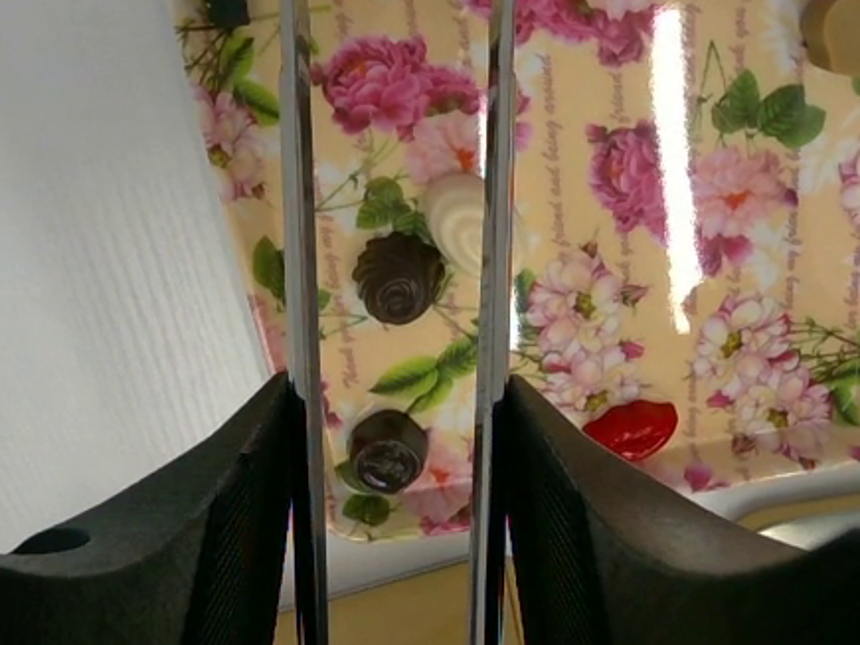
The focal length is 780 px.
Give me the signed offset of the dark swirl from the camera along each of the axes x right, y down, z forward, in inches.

(-0.2, -0.3, 9.4)

